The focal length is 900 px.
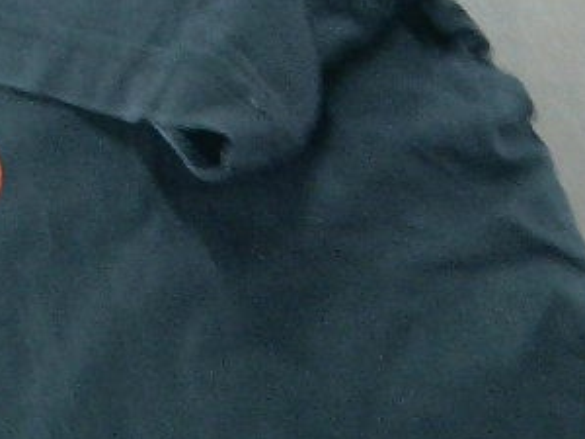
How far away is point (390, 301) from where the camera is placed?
256mm

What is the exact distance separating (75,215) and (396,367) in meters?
0.116

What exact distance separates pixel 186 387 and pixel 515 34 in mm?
141

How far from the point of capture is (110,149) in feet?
0.962

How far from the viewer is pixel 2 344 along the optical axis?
290 millimetres

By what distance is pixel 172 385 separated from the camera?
268 millimetres

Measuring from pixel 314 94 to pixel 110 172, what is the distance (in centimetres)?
7.8

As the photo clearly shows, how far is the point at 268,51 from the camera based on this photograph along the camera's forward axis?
0.248 meters

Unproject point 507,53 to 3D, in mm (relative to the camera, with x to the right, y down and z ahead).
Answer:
(62, -48, 267)

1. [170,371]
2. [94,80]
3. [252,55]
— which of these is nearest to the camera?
[252,55]

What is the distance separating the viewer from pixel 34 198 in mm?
299

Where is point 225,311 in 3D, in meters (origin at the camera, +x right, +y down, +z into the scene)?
(-0.020, 0.027, 0.267)

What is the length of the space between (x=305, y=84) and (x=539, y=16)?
2.86 inches

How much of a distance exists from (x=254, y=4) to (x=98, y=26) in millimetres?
65

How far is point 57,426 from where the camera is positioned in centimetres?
27.6

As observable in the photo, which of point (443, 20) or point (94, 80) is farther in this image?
point (94, 80)

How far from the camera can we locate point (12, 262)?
0.970ft

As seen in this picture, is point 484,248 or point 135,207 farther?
point 135,207

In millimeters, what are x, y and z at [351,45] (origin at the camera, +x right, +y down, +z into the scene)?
(17, -52, 272)

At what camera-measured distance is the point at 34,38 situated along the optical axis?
0.305 meters

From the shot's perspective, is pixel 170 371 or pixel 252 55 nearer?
pixel 252 55

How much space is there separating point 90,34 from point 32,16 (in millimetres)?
28

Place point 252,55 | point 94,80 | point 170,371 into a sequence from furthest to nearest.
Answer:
point 94,80 → point 170,371 → point 252,55
